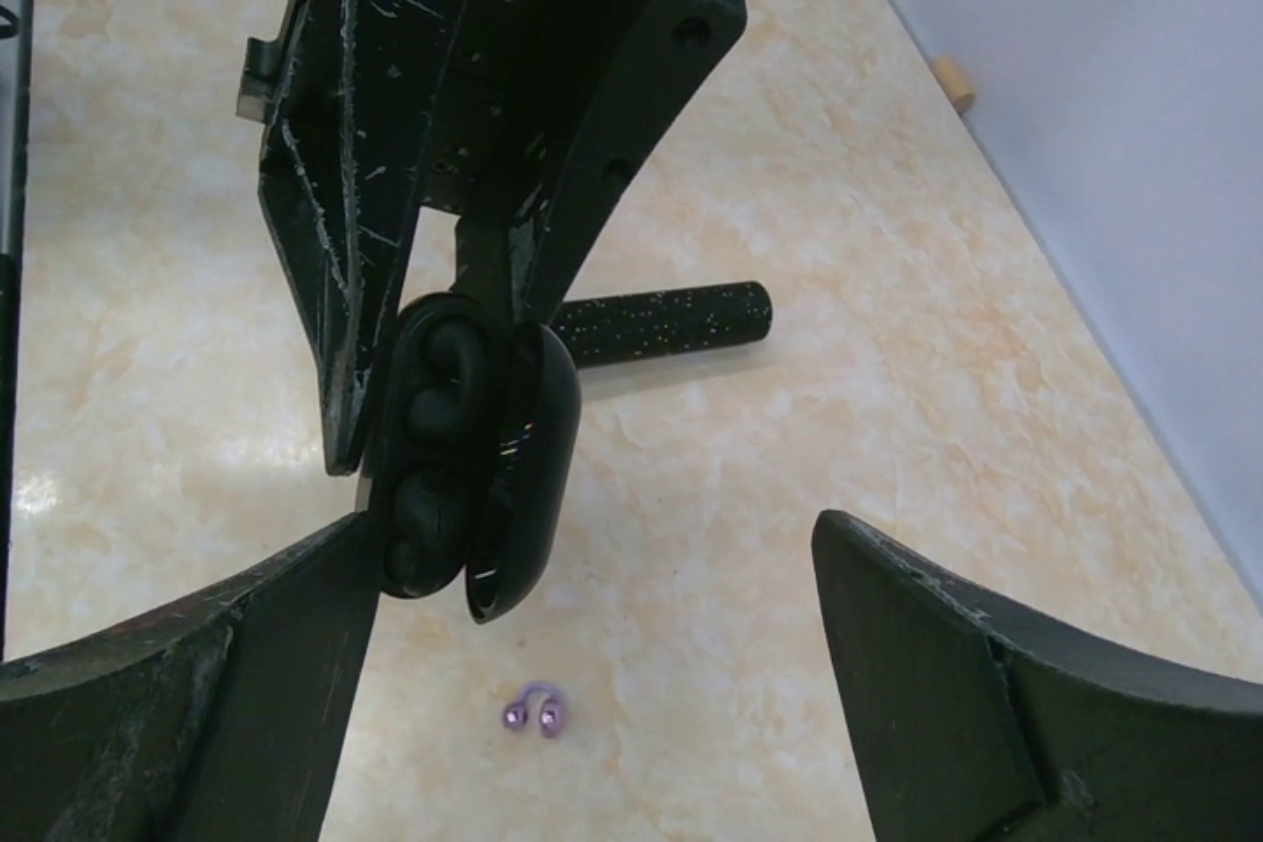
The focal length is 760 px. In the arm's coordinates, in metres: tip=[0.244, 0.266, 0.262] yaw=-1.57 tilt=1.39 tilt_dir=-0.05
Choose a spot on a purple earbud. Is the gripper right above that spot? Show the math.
Purple earbud: pixel (516, 711)
Going straight down, the gripper lands at: (469, 719)
Error right in the image ≈ 0.021 m
Error up in the image ≈ 0.003 m
Image right, in the arm's axes = (cos(yaw), sin(yaw)) = (cos(-1.57), sin(-1.57)) = (0.001, -1.000)
Image up, in the arm's axes = (-sin(yaw), cos(yaw)) = (1.000, 0.001)
Move = error right * image right + error up * image up = 0.021 * (0.001, -1.000) + 0.003 * (1.000, 0.001) = (0.003, -0.021) m
Goal = tip + move = (0.244, 0.266) + (0.003, -0.021) = (0.247, 0.245) m
Distance to move = sqrt(0.003^2 + (-0.021)^2) = 0.021 m
Lined up (within 0.02 m)? 0.021 >= 0.02, so no
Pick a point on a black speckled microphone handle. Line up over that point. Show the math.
Black speckled microphone handle: pixel (646, 325)
Going straight down, the gripper lands at: (469, 719)
Error right in the image ≈ 0.079 m
Error up in the image ≈ 0.216 m
Image right, in the arm's axes = (cos(yaw), sin(yaw)) = (cos(-1.57), sin(-1.57)) = (0.001, -1.000)
Image up, in the arm's axes = (-sin(yaw), cos(yaw)) = (1.000, 0.001)
Move = error right * image right + error up * image up = 0.079 * (0.001, -1.000) + 0.216 * (1.000, 0.001) = (0.216, -0.079) m
Goal = tip + move = (0.244, 0.266) + (0.216, -0.079) = (0.460, 0.187) m
Distance to move = sqrt(0.216^2 + (-0.079)^2) = 0.230 m
Lined up already (within 0.02 m)? 0.230 >= 0.02, so no
